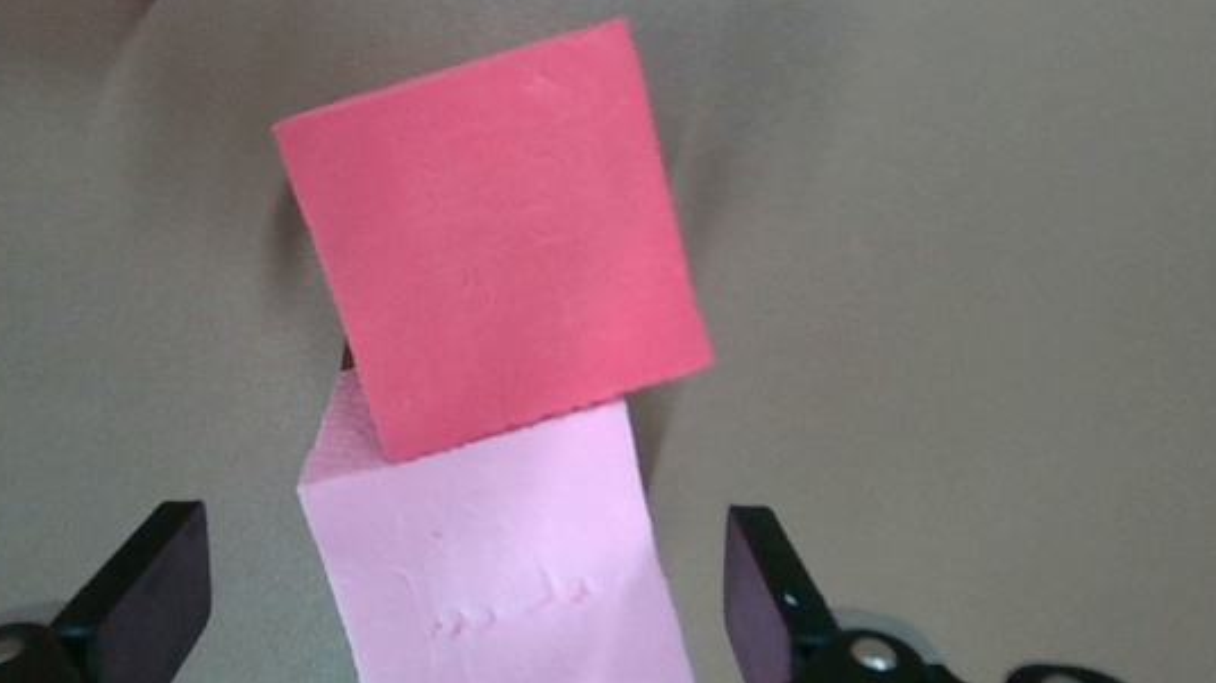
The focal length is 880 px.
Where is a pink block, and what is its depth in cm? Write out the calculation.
Location: (486, 203)
Opposite edges: (449, 71), (551, 413)
Apparent span = √((551 − 449)² + (413 − 71)²) = 357 px
Physical span ≈ 6.0 cm
Depth = focal length × physical span ÷ apparent span = 880 × 6.0 ÷ 357 = 14.8 cm
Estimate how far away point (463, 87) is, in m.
0.142
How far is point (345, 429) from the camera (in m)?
0.175
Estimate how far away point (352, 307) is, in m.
0.147
